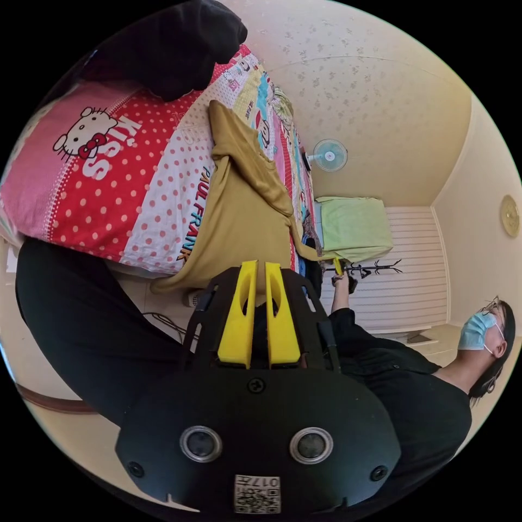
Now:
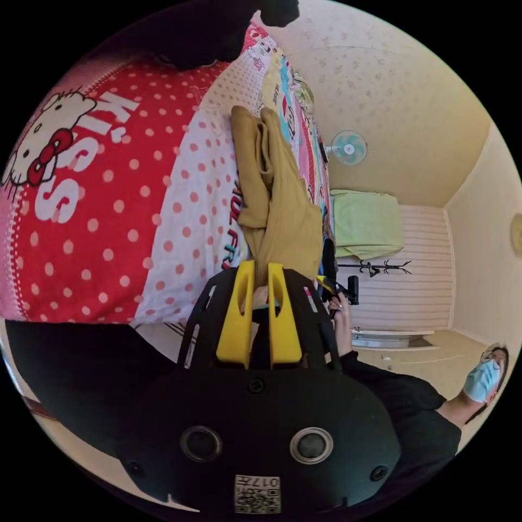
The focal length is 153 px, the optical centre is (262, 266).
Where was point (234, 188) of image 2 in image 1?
[201, 177]
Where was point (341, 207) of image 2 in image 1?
[328, 213]
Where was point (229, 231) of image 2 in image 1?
[195, 204]
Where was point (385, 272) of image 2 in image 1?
[376, 273]
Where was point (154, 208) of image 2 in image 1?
[147, 181]
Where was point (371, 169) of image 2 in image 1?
[354, 174]
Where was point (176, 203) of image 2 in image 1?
[159, 180]
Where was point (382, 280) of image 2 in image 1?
[374, 281]
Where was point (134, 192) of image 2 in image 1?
[137, 171]
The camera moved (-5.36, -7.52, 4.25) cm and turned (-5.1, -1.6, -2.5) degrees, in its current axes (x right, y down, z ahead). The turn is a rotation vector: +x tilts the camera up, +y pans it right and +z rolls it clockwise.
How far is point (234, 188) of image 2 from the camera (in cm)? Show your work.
In image 1: (201, 177)
Lens distortion: too large to triangulate
Depth ≈ 14.9 cm
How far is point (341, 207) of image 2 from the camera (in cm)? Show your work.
In image 1: (328, 213)
Lens distortion: too large to triangulate
Depth ≈ 181.0 cm
